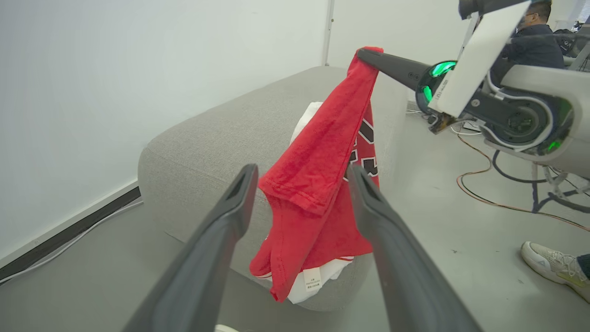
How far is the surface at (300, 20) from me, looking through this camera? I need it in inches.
52.2 in

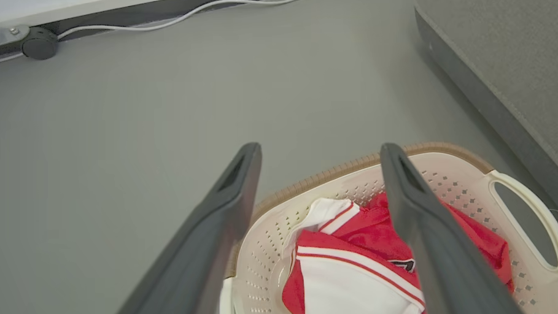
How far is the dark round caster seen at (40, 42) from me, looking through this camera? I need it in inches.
22.4 in

